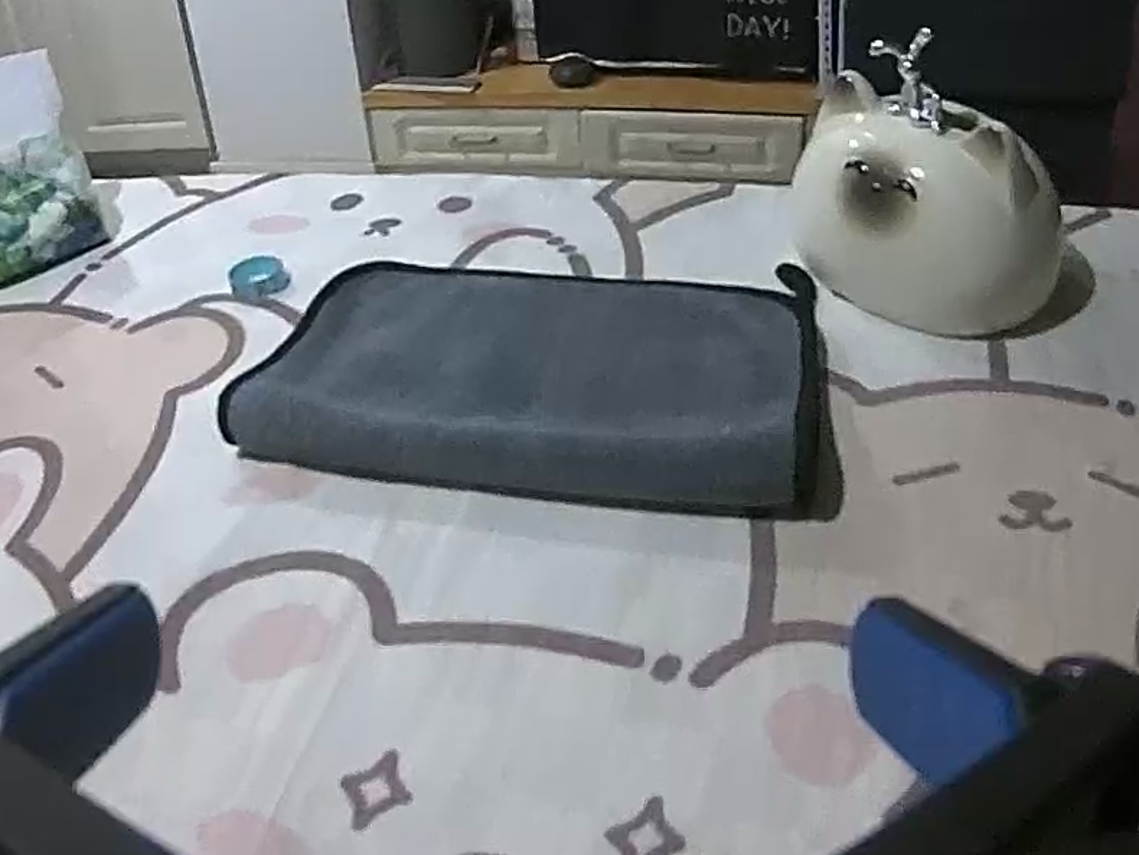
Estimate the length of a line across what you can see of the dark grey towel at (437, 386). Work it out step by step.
Real size ≈ 30.0 cm
Edge pixels: (231, 383), (821, 392)
Apparent size = sqrt((821 - 231)^2 + (392 - 383)^2) = 590 px
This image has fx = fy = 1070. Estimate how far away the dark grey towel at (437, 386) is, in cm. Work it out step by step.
Distance = focal length * real size / apparent size = 1070 * 30.0 / 590 = 54.4 cm
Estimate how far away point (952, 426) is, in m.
0.509
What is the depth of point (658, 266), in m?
0.663
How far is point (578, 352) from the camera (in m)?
0.577
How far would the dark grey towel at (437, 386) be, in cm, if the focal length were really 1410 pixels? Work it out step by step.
Distance = focal length * real size / apparent size = 1410 * 30.0 / 590 = 71.7 cm
